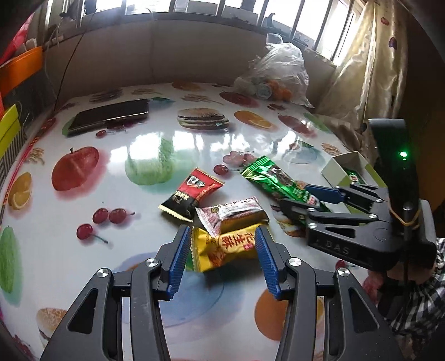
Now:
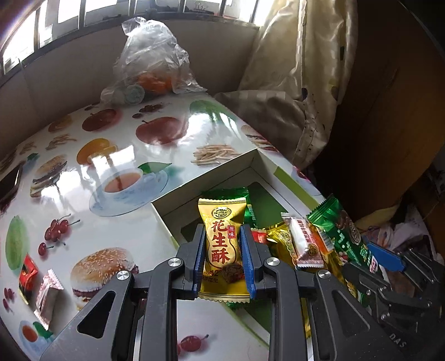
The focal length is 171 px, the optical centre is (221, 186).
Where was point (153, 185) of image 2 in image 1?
[309, 154]
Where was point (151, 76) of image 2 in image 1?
[280, 83]
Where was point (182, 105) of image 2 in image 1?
[298, 113]
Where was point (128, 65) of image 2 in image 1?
[267, 69]
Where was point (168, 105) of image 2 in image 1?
[288, 109]
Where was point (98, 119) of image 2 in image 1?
[236, 98]
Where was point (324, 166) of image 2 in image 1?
hidden
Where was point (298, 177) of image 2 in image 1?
[370, 176]
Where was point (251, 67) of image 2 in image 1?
[327, 98]
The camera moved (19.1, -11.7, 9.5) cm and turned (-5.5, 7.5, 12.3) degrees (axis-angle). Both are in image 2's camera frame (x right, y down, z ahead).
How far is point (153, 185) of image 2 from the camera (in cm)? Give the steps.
Same point in image 1: (309, 154)
Lens distortion: too large to triangulate
Depth ≈ 20.0 cm
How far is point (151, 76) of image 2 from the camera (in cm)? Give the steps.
Same point in image 1: (280, 83)
Lens distortion: too large to triangulate
Depth ≈ 28.3 cm
